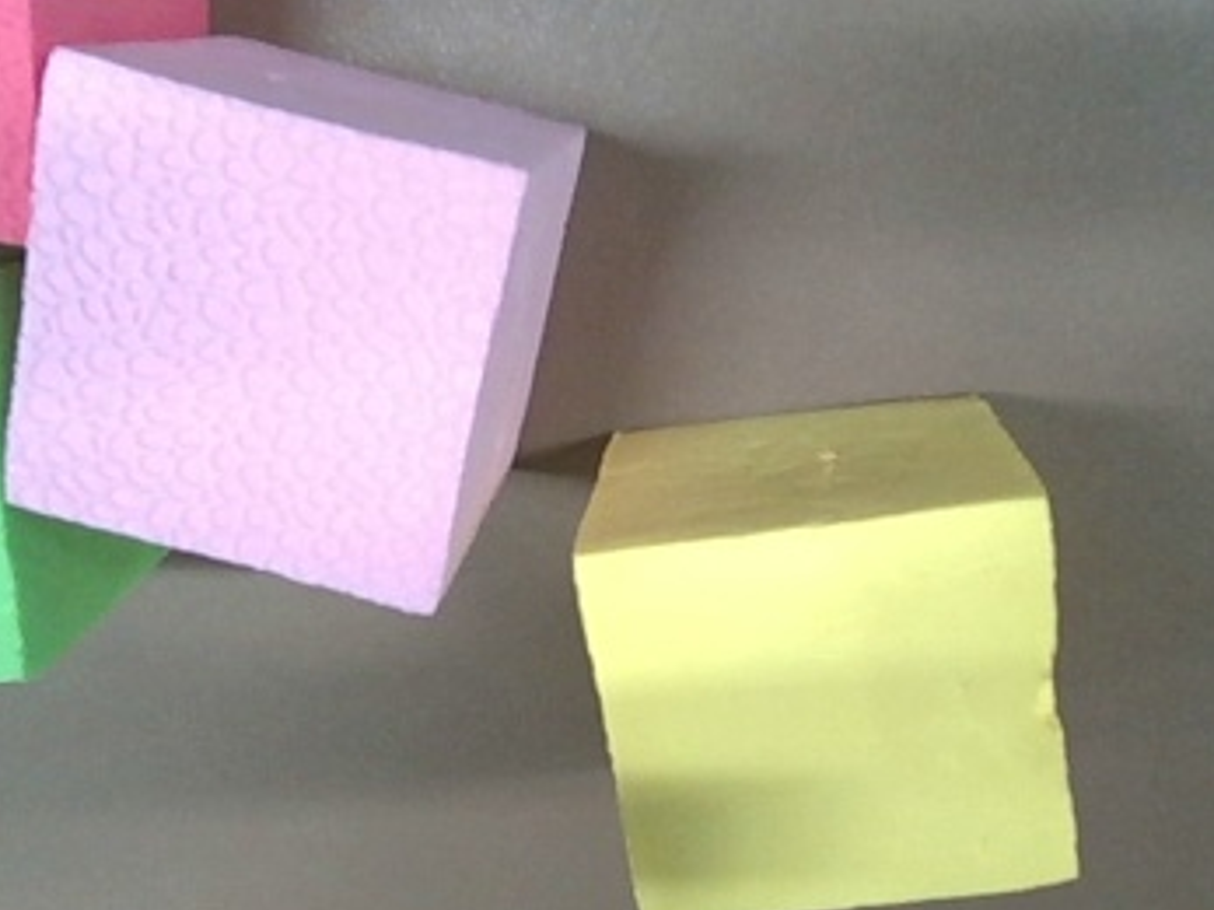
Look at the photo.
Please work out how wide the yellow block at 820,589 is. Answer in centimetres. 6.1 cm
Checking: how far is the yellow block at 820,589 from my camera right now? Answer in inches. 7.0 in
